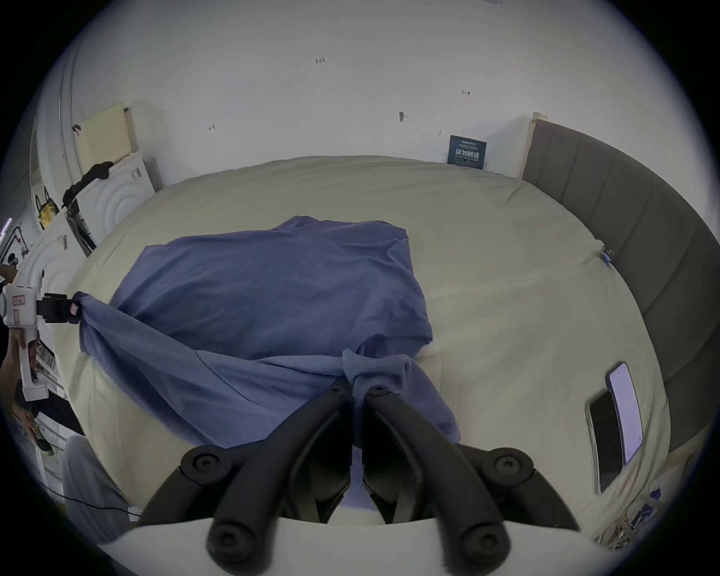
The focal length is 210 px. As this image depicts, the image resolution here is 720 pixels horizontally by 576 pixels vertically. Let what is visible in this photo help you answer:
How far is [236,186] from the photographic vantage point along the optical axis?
23.24 inches

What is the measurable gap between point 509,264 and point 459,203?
8.47 inches

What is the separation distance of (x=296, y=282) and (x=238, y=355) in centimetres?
11.7

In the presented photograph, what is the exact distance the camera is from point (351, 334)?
8.58 inches

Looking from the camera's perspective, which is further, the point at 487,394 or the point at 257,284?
the point at 257,284

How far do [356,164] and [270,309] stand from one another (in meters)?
0.624

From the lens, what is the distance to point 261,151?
854 millimetres

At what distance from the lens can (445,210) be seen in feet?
1.349

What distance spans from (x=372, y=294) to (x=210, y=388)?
20.9 centimetres

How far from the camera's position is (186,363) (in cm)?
17.3

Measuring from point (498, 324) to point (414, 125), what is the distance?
0.894 m

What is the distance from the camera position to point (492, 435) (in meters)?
0.147

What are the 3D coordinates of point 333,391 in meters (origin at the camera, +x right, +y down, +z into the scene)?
(-0.012, 0.049, 0.093)

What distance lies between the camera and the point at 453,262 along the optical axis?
0.984ft

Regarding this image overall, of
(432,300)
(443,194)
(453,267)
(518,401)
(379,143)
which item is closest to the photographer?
(518,401)

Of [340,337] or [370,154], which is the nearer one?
[340,337]

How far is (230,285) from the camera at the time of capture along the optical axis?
0.268 meters

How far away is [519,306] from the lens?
0.239 meters

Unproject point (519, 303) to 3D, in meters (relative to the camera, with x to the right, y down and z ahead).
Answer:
(0.222, 0.020, 0.243)

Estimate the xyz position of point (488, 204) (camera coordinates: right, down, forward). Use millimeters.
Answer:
(314, -206, 436)

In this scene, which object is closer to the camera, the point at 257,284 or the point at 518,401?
the point at 518,401

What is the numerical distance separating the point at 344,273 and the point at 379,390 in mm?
199

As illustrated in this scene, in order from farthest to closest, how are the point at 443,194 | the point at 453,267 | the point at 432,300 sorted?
1. the point at 443,194
2. the point at 453,267
3. the point at 432,300
